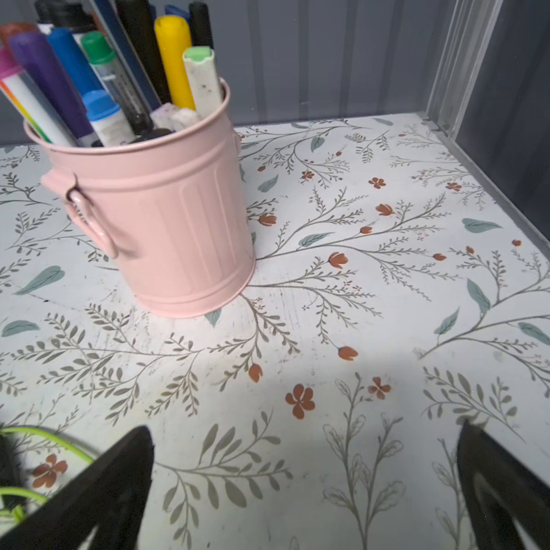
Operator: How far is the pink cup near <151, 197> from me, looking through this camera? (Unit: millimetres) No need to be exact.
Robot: 135 mm.
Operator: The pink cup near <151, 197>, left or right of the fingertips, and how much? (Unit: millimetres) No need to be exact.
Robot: Left 70 mm.
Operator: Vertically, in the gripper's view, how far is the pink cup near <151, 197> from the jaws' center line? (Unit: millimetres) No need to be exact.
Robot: Up 54 mm.
